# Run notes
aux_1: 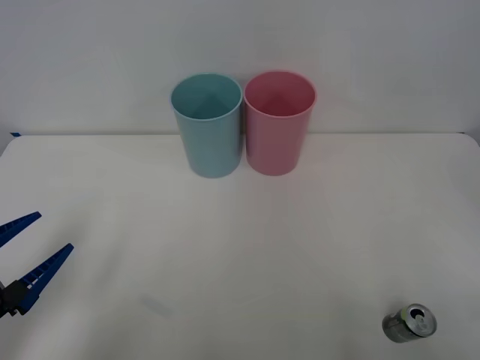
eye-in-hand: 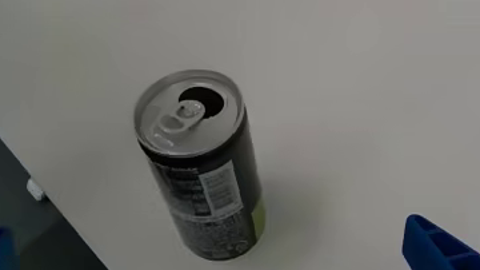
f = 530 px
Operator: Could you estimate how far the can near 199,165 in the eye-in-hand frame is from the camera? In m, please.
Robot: Roughly 0.231 meters.
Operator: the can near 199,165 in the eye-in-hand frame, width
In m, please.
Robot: About 0.050 meters across.
